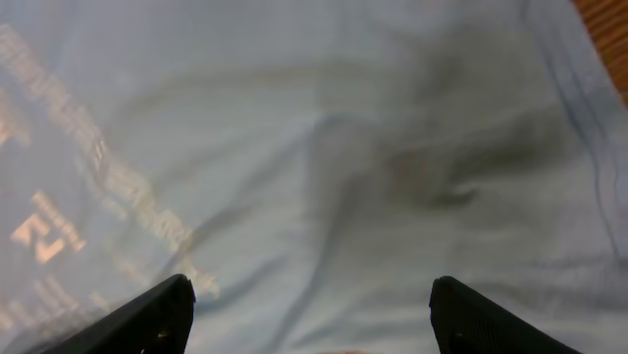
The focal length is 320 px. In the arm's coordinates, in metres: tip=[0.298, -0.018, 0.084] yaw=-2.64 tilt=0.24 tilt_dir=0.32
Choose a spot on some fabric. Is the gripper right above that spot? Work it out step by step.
Fabric: at (315, 152)
Where the gripper would land: (351, 176)
Offset right in the image ≈ -0.021 m
Offset up in the image ≈ 0.012 m
Image right, in the arm's axes = (cos(yaw), sin(yaw)) = (cos(-2.64), sin(-2.64)) = (-0.877, -0.481)
Image up, in the arm's axes = (-sin(yaw), cos(yaw)) = (0.481, -0.877)
Move = offset right × image right + offset up × image up = -0.021 × (-0.877, -0.481) + 0.012 × (0.481, -0.877) = (0.024, 0.000) m
Target = tip + move = (0.298, -0.018) + (0.024, 0.000) = (0.322, -0.018) m
Distance to move = √(0.024² + 0.000²) = 0.024 m
Lined up (within 0.02 m)? 0.024 ≥ 0.02, so no
